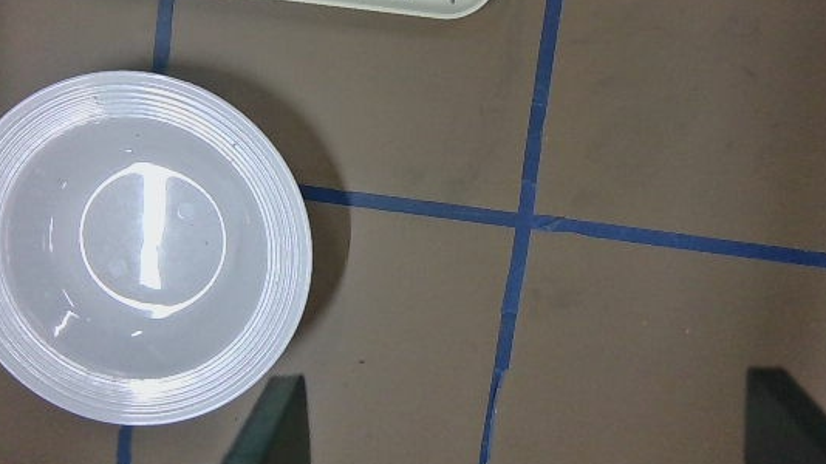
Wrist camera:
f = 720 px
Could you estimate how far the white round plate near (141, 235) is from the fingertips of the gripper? 37.4 centimetres
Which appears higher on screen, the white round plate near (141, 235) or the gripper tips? the white round plate near (141, 235)
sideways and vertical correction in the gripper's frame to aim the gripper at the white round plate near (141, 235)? left: 22.5 centimetres, down: 4.1 centimetres
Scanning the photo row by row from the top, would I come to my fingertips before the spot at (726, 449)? yes
